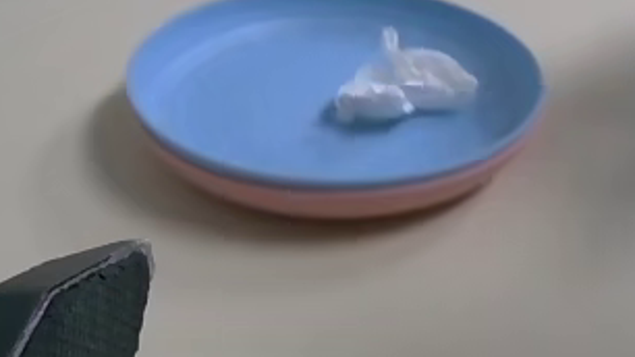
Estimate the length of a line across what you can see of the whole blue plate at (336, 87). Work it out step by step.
Real size ≈ 18.7 cm
Opposite edges: (127, 87), (542, 87)
Size in pixels = 542 − 127 = 415 px
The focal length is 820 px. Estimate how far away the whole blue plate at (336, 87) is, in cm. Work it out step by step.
Depth = focal length × real size / size in pixels = 820 × 18.7 / 415 = 36.9 cm
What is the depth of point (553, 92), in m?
0.42
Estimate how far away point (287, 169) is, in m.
0.35
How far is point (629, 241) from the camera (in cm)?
32.3
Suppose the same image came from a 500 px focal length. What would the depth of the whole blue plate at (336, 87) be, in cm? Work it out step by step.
Depth = focal length × real size / size in pixels = 500 × 18.7 / 415 = 22.5 cm
